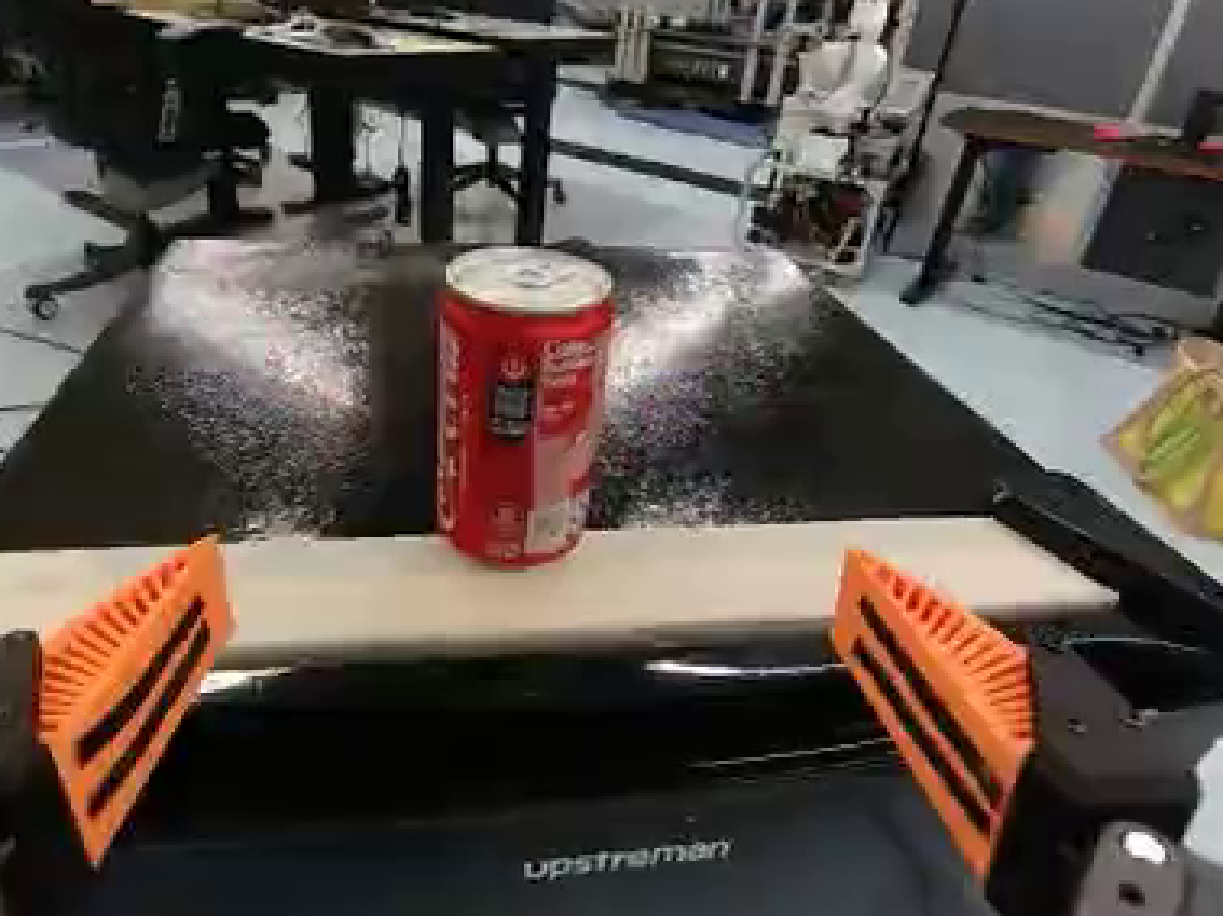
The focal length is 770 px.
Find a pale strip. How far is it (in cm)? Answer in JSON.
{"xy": [761, 571], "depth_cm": 29.6}
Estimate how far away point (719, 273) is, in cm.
59.3
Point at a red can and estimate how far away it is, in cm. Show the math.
Pixel: (528, 419)
Edges: (522, 565), (528, 247)
Size in the image = √((528 − 522)² + (565 − 247)²) = 318 px
Real size ≈ 11.3 cm
Depth = focal length × real size / size in the image = 770 × 11.3 / 318 = 27.4 cm
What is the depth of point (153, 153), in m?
1.908
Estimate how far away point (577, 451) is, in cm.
26.6
